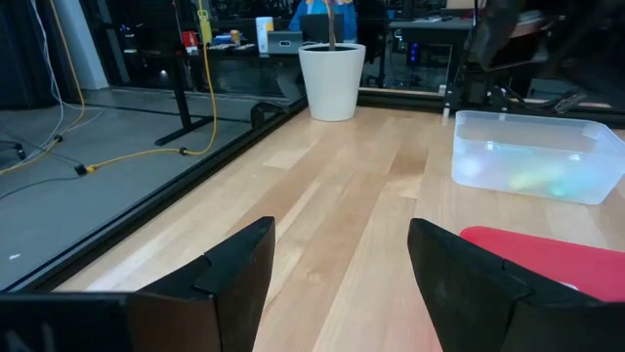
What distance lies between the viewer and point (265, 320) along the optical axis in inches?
9.94

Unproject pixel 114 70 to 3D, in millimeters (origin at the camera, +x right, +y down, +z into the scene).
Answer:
(-2453, -1324, 3824)

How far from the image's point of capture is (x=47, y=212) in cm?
176.4

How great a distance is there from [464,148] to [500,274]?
14.53 inches

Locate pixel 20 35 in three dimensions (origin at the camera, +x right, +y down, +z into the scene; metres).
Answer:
(-2.950, -1.433, 3.134)

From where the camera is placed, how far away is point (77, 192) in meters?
1.944

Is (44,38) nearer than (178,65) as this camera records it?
No

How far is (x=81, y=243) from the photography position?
30.9 centimetres

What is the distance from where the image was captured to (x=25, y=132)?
285.7 centimetres

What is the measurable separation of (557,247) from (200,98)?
12.695ft

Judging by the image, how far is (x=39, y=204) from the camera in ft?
6.025

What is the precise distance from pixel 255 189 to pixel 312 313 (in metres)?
0.212

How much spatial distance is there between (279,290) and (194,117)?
3091 mm

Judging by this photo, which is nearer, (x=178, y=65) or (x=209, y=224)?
(x=209, y=224)

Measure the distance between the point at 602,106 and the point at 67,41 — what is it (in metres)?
4.680

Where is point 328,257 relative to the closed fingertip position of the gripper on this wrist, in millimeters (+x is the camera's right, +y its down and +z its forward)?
(3, 58, 204)

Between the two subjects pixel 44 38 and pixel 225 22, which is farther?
pixel 44 38

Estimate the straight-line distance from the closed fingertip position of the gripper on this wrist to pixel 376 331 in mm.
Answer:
169

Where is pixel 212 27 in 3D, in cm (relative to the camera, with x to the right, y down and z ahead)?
(-72.3, -106.2, 220.3)

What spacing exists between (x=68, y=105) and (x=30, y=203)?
232.8cm

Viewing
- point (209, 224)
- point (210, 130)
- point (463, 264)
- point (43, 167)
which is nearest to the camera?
point (463, 264)

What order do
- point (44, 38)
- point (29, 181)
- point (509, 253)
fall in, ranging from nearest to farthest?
point (509, 253), point (29, 181), point (44, 38)

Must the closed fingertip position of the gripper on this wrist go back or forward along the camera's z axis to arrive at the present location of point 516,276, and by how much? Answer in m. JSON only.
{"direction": "back", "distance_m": 0.044}

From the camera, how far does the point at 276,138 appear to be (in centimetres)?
58.9

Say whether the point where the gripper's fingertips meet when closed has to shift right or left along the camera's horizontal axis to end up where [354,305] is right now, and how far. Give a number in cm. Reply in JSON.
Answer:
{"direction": "right", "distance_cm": 2.2}

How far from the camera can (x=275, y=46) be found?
187.9 centimetres

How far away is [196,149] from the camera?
245.7cm
